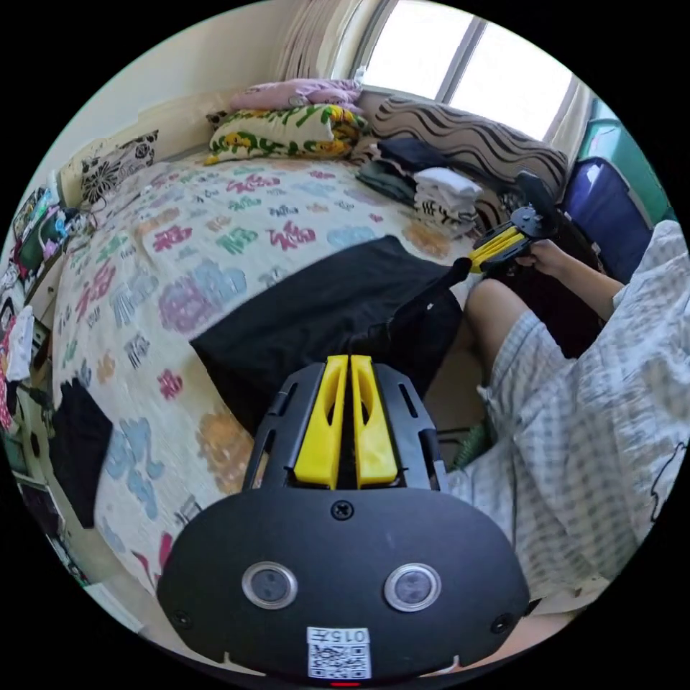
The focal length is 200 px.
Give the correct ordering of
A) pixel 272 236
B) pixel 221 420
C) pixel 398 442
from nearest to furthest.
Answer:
pixel 398 442
pixel 221 420
pixel 272 236

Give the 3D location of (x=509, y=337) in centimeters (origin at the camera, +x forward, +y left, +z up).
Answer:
(34.3, -33.9, 3.1)

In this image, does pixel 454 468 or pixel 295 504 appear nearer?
pixel 295 504

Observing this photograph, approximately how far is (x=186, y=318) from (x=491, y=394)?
587 millimetres

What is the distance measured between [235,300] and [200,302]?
0.07 meters

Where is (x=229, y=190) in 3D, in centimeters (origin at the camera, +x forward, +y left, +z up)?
(47.9, 39.6, 54.3)

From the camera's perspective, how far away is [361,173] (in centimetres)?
64.6

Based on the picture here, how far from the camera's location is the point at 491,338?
1.270 ft

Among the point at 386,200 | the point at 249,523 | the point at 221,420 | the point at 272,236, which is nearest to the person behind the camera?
the point at 249,523

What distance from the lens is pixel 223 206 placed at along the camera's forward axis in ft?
1.41

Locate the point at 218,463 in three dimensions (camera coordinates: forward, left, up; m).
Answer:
(0.210, 0.169, -0.145)

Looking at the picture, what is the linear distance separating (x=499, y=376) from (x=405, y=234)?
0.44 m

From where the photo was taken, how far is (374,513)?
4.4 centimetres

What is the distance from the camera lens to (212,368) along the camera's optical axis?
23.9 cm

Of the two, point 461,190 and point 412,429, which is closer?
point 412,429

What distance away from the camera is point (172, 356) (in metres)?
0.25

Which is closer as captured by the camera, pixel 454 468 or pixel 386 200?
pixel 454 468

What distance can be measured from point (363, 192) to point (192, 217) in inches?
22.71

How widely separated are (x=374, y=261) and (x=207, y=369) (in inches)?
14.70

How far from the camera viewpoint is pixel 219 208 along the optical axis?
0.42 metres

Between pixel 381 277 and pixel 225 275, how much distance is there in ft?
1.01

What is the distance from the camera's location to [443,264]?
18.86 inches

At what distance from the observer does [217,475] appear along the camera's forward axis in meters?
0.20
